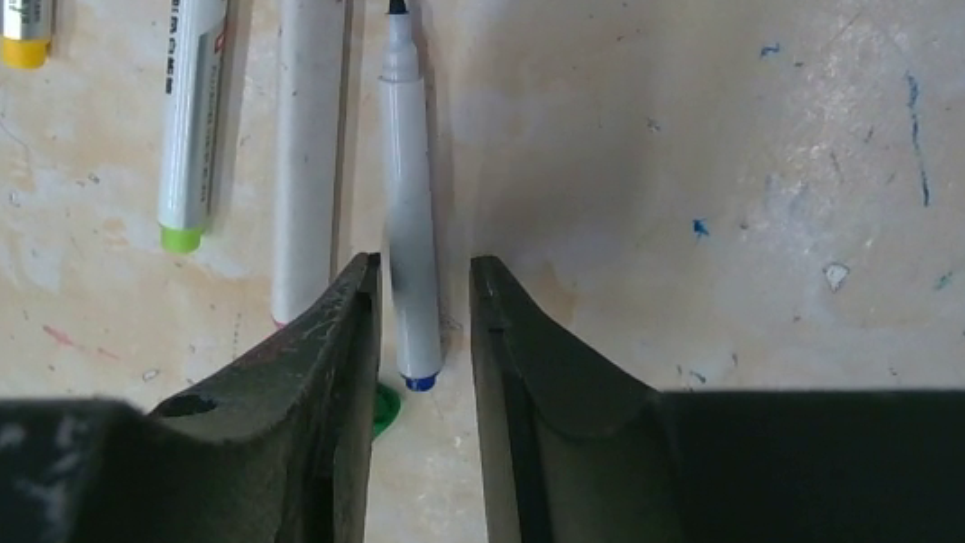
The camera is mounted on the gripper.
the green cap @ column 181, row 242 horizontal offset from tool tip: left: 5.7cm
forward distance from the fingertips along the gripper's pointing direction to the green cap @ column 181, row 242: 1.0cm
